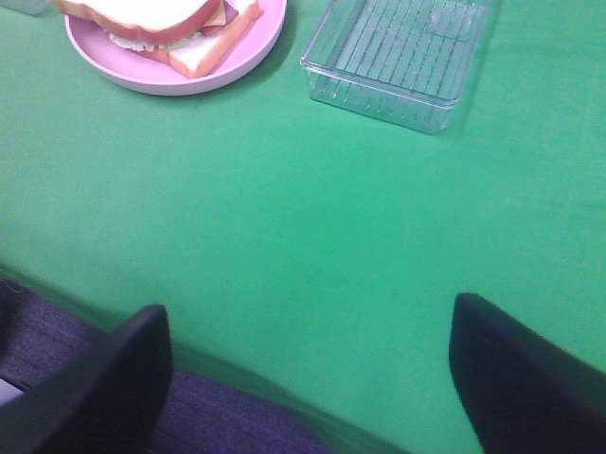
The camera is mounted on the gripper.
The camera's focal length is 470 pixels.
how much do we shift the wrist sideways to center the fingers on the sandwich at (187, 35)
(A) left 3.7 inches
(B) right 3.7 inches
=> (A)
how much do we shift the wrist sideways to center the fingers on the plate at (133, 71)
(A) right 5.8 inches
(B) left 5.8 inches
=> (B)
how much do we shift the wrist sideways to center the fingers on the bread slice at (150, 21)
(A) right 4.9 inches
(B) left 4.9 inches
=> (B)
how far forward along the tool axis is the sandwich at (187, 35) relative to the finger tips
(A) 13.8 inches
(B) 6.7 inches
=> (A)
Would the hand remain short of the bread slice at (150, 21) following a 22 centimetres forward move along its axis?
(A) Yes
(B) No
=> (A)
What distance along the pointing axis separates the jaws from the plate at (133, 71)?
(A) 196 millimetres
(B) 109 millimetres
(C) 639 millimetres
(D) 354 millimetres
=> (D)
